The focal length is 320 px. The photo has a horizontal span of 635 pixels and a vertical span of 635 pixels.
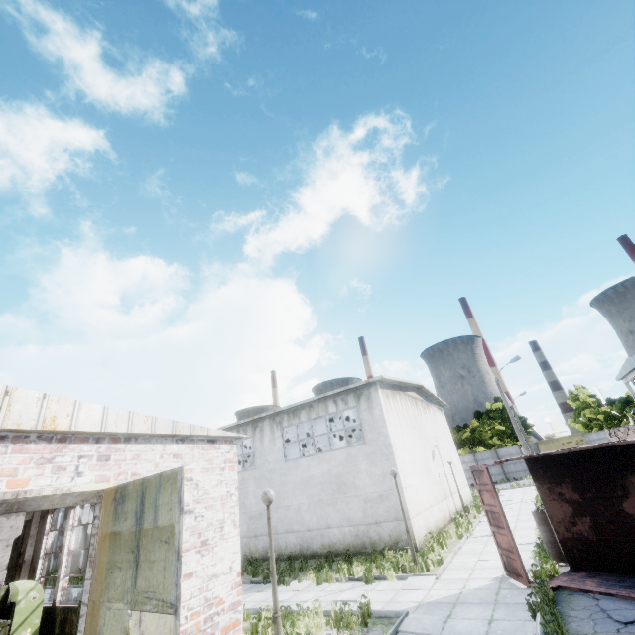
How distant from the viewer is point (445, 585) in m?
9.91

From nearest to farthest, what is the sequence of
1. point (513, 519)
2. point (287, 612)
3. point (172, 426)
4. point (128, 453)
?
1. point (128, 453)
2. point (172, 426)
3. point (287, 612)
4. point (513, 519)

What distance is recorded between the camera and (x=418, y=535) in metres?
15.0

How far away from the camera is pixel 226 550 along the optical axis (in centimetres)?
794

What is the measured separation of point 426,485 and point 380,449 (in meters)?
4.55

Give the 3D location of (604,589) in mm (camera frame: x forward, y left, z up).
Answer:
(7543, -6824, -6470)

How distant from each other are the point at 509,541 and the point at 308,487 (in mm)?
11422

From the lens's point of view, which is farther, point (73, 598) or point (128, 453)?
point (73, 598)

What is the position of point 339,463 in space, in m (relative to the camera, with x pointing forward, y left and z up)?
(17.59, -1.24, -8.11)

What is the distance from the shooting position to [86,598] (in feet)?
18.3

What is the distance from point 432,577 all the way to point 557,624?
5112 millimetres

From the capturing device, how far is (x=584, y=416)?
52000 mm

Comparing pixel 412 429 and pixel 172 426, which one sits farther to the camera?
pixel 412 429

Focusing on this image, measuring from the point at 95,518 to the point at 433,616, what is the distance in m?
8.25

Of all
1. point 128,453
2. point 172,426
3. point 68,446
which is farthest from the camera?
point 172,426

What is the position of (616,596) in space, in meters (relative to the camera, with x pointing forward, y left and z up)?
(7.23, -6.81, -6.36)

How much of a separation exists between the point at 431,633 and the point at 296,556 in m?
12.2

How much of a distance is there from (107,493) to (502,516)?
10194 millimetres

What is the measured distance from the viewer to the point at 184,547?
7.11m

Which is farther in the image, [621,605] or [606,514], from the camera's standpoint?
[606,514]

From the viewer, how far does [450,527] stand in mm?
18500

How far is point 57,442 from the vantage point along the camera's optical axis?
592cm

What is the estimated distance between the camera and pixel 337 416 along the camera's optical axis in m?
29.5
